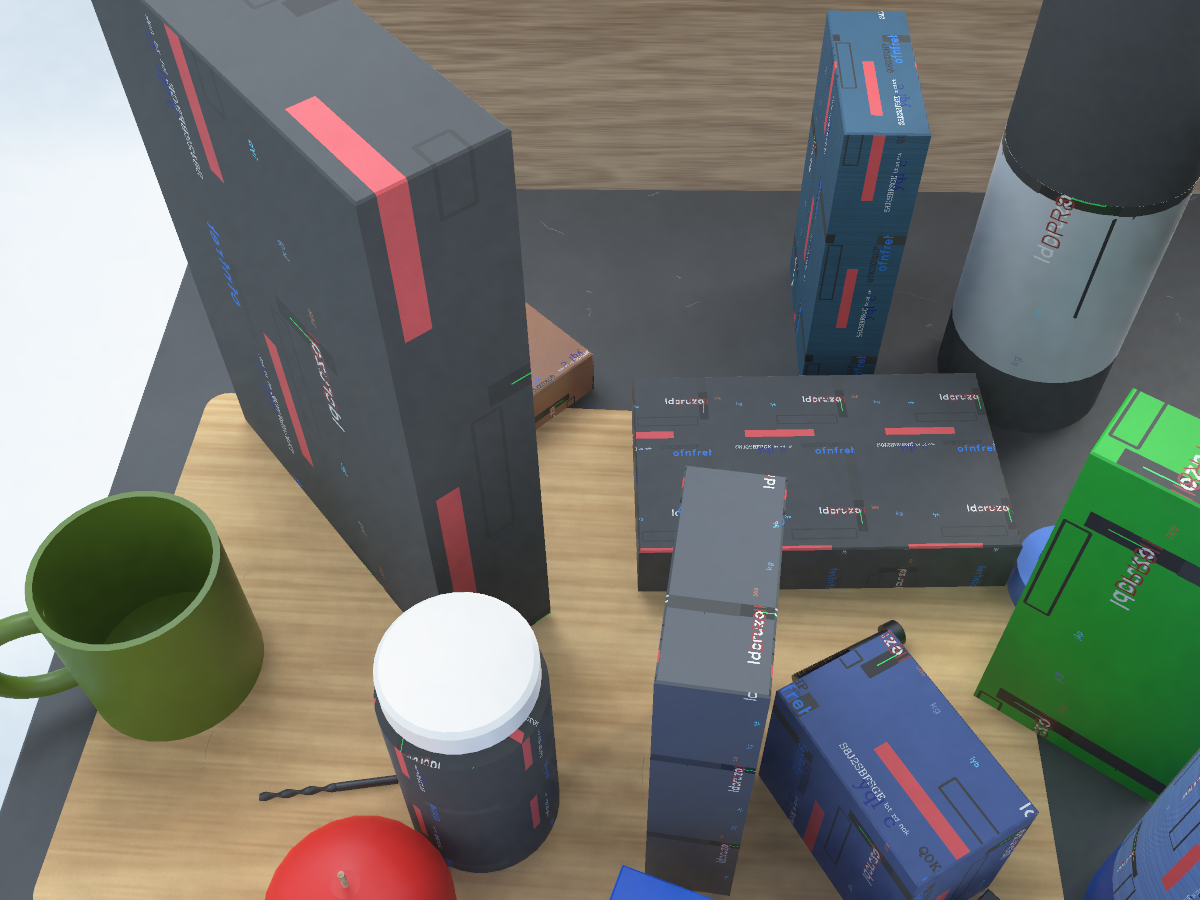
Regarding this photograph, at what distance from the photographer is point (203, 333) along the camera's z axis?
2.329 ft

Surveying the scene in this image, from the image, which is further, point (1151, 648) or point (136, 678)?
point (136, 678)

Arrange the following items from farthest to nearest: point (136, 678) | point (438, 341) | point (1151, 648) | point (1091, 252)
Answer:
point (1091, 252) → point (136, 678) → point (1151, 648) → point (438, 341)

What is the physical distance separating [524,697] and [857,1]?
0.634 m

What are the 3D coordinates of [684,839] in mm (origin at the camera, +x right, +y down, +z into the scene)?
(32, 147, 464)

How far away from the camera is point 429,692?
42.3cm

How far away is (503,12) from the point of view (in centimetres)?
87.9

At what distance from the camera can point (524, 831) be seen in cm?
48.7

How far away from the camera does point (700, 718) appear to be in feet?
1.262

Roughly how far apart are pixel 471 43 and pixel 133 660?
566 millimetres

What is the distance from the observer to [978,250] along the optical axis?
1.997ft

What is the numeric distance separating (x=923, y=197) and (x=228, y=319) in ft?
1.455

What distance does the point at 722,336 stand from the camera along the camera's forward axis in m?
0.704

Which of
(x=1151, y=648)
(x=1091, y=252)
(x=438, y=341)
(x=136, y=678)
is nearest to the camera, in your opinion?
(x=438, y=341)

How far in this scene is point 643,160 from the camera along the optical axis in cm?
97.9

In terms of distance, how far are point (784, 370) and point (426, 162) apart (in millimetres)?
364

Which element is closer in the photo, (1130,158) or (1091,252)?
(1130,158)

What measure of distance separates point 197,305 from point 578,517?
0.276 metres

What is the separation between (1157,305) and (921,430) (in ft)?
0.684

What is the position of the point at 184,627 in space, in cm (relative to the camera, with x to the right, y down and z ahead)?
(-16.9, 7.2, 49.8)

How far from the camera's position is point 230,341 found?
1.938ft

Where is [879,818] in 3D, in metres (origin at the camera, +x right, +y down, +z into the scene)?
(0.101, 0.133, 0.442)

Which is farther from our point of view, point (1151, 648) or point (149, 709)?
point (149, 709)
